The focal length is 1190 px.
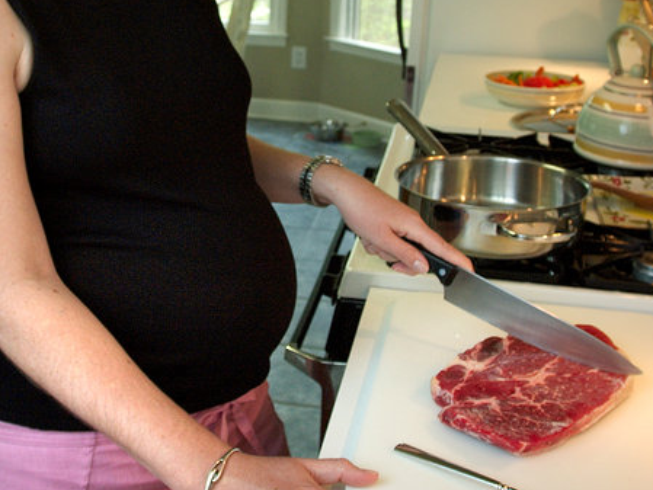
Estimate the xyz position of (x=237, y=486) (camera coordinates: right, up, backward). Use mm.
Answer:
(-70, -190, -950)

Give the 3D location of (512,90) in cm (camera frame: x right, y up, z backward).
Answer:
(43, 36, -277)

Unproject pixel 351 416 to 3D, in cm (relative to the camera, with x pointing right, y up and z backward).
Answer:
(2, -17, -122)

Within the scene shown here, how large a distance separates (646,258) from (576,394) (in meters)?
0.45

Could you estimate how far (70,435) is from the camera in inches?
48.8

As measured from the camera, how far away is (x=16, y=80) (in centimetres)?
109

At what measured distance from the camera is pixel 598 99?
2186 millimetres

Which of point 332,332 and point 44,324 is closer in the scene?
point 44,324

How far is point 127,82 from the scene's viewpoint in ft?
3.82

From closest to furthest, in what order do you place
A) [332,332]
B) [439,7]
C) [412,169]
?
[332,332] → [412,169] → [439,7]

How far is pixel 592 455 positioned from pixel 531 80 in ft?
5.97

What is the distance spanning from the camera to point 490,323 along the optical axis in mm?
1377

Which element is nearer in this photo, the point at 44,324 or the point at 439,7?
the point at 44,324

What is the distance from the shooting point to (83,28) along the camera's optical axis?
115 centimetres

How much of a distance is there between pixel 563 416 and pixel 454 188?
0.68 metres

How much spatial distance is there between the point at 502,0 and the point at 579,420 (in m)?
2.63

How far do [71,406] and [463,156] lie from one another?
95 cm

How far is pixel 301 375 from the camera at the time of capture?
3.36m

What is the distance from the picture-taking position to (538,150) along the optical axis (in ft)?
7.42

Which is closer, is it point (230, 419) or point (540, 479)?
point (540, 479)

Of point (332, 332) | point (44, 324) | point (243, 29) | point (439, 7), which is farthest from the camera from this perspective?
point (243, 29)

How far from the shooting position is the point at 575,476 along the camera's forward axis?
1.12m

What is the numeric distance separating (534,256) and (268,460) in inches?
27.6
